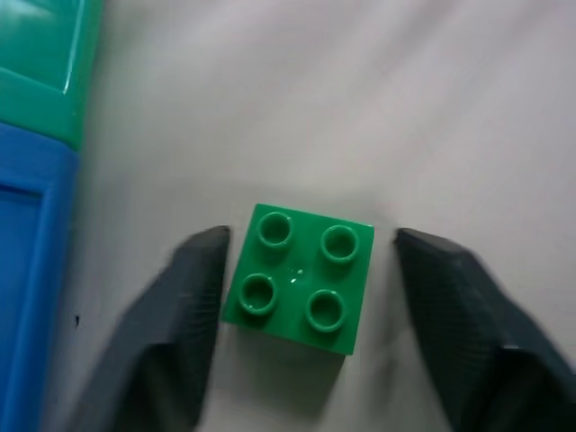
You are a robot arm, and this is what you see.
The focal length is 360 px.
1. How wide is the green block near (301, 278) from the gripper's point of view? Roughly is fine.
~3 cm
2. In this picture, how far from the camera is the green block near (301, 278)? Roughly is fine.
~9 cm
